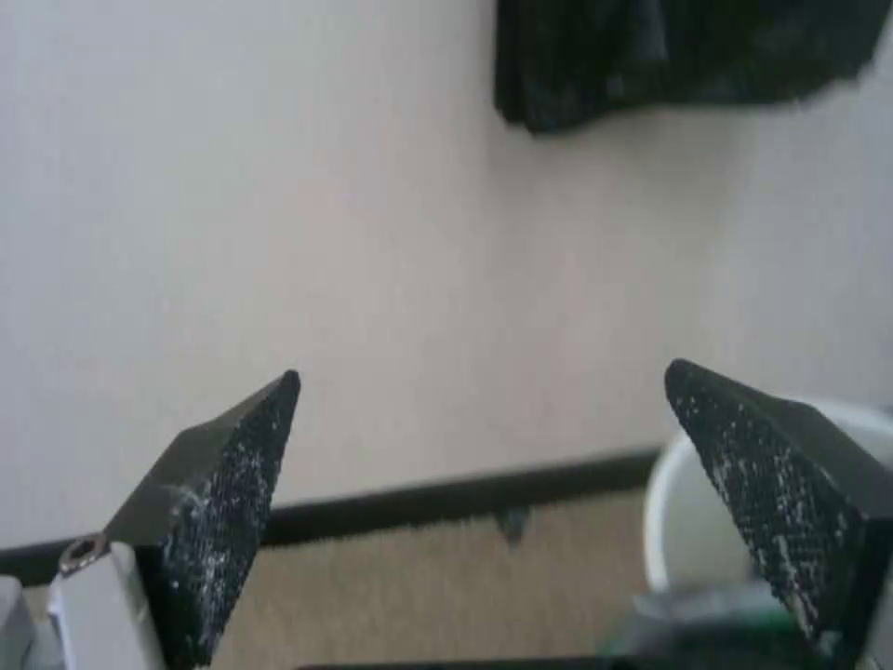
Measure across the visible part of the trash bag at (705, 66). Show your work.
Real size: about 29.1 cm
Edge pixels: (496, 66), (862, 66)
Apparent size = 862 - 496 = 366 px
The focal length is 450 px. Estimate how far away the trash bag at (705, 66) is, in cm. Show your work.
Distance = focal length * real size / apparent size = 450 * 29.1 / 366 = 35.8 cm
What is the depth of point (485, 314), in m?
0.530
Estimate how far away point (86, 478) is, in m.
0.564
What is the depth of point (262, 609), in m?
0.559
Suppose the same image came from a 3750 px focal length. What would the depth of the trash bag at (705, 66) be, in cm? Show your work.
Distance = focal length * real size / apparent size = 3750 * 29.1 / 366 = 298.2 cm
